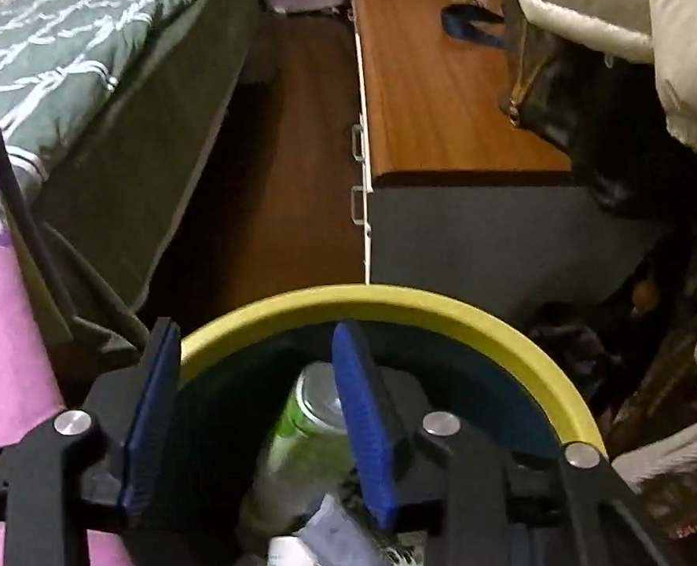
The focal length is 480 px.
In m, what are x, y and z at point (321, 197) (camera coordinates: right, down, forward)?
(-0.077, -0.250, 1.410)

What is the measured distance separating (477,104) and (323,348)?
1.587 feet

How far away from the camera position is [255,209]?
1386 mm

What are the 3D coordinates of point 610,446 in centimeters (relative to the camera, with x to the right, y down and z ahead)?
(35.2, 22.2, 54.4)

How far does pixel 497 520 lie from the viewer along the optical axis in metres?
0.061

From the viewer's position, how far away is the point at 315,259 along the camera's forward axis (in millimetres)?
1245

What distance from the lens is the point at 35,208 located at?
55.1 cm

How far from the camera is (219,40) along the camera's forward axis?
1.274 metres

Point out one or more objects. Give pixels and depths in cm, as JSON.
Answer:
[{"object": "printed tube", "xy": [357, 560], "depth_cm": 24.3}, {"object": "yellow-rimmed bin", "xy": [416, 308], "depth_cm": 24.6}, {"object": "green can", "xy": [309, 430], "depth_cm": 24.2}]

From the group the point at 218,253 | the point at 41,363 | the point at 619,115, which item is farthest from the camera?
the point at 218,253

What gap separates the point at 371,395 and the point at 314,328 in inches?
6.62

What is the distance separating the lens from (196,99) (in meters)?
1.091

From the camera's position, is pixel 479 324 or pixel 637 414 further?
pixel 637 414

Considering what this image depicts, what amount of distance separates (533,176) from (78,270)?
0.615 metres

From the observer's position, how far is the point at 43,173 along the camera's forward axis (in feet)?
1.868

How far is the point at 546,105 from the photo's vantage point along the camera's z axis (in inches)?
20.61
